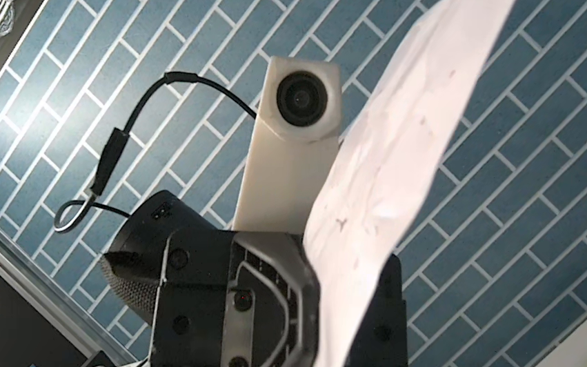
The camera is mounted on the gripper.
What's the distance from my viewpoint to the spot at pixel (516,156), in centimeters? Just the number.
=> 61.6
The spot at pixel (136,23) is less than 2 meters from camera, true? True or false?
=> True
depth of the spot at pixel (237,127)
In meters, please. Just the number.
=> 0.666
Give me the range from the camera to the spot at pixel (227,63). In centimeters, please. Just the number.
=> 65.4
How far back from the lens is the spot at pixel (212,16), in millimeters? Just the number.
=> 643
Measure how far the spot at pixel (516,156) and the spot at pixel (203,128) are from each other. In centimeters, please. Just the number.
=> 43.5
